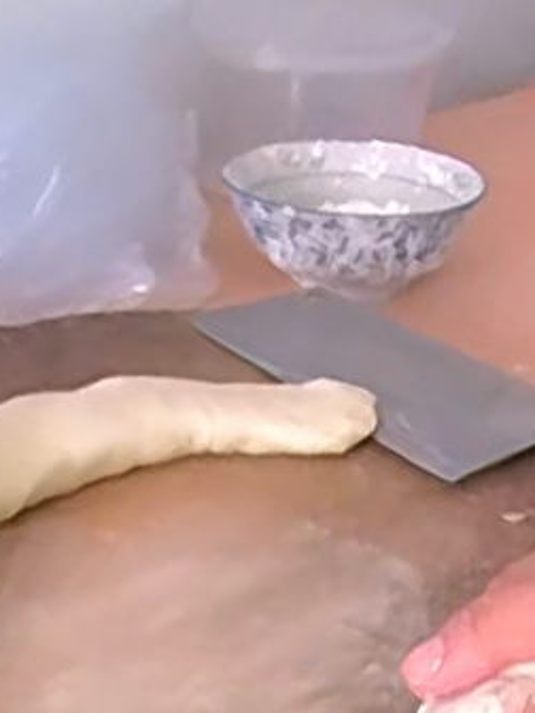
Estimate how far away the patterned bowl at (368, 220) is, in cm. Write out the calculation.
Endpoints: (223, 181), (485, 181)
Real size ≈ 15.3 cm
Apparent size = 485 - 223 = 262 px
Focal length ≈ 1220 px
Depth = focal length · real size / apparent size = 1220 · 15.3 / 262 = 71.2 cm
